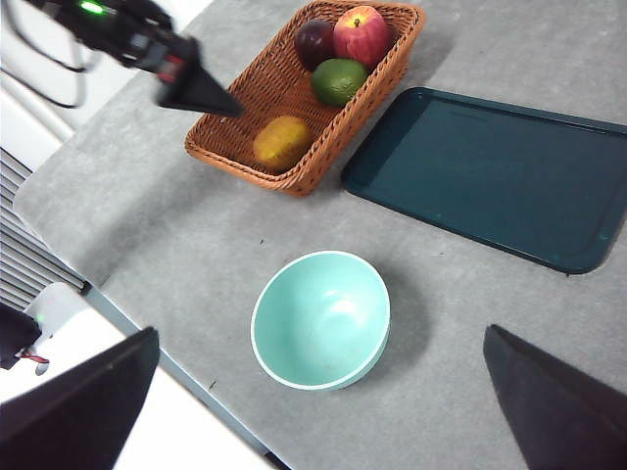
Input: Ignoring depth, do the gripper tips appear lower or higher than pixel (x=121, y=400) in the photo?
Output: higher
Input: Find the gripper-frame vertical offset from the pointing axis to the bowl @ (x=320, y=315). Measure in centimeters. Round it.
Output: down by 15 cm
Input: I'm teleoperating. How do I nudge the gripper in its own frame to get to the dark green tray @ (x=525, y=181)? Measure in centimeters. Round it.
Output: right by 19 cm / down by 3 cm / forward by 30 cm
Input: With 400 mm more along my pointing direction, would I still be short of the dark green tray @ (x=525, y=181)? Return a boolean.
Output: false
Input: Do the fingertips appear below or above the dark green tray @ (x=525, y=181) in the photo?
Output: below
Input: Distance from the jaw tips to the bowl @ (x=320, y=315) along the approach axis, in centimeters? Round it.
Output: 25 cm
